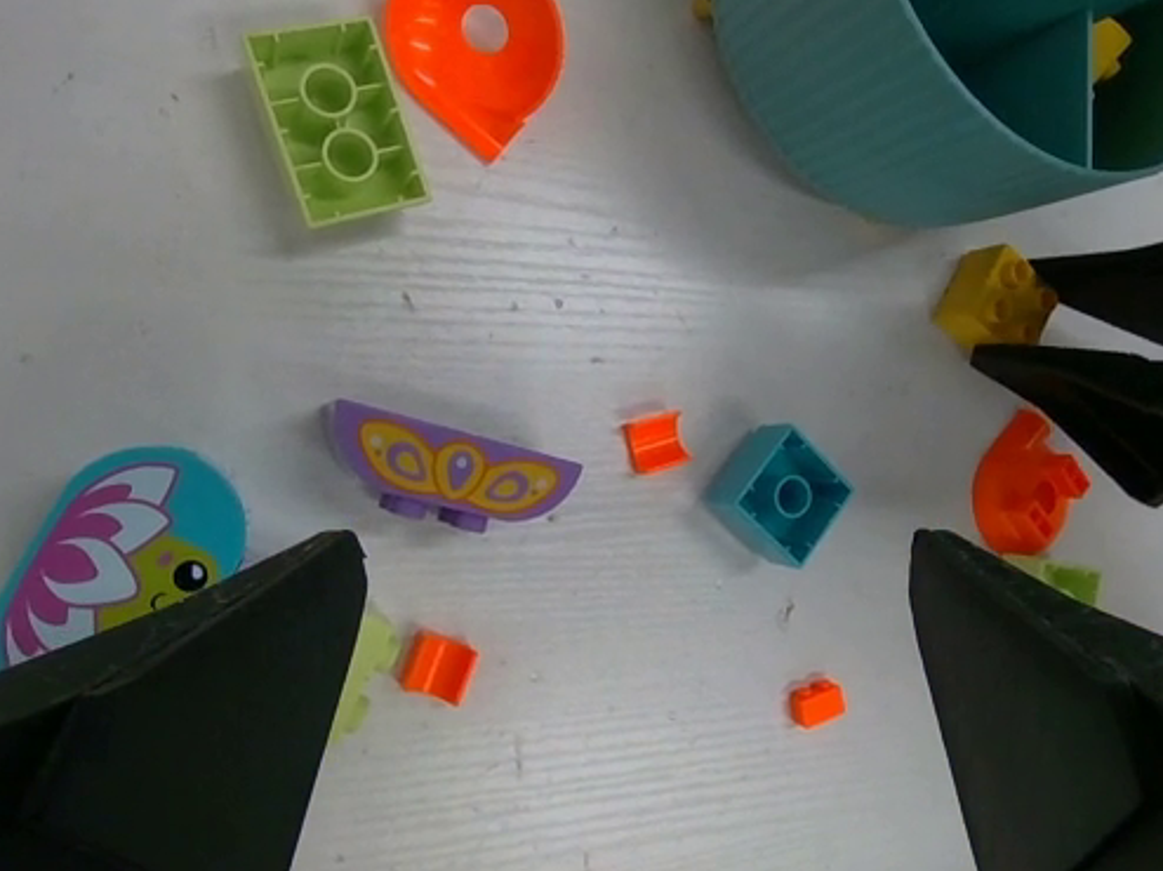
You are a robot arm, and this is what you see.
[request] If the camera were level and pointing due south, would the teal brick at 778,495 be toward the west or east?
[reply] West
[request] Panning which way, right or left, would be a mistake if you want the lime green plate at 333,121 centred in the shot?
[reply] Right
